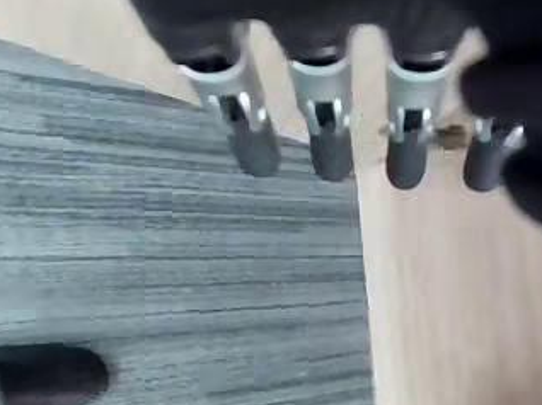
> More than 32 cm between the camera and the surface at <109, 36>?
yes
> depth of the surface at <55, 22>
50.8 cm
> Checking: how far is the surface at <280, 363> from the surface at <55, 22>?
40.6 cm
